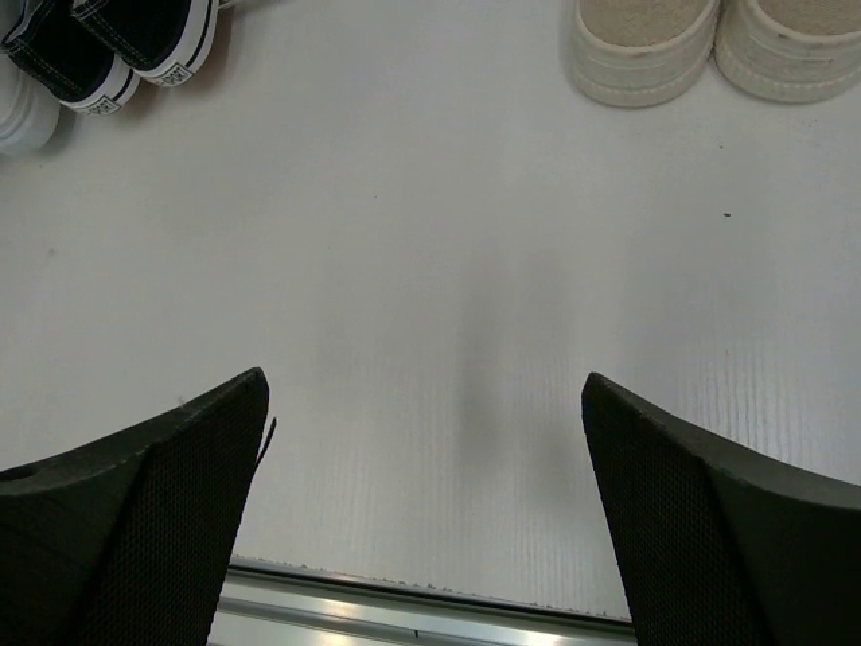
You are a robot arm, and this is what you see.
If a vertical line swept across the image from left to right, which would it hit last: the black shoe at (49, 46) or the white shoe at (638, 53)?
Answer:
the white shoe
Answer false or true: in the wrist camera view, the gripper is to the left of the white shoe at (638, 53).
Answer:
true
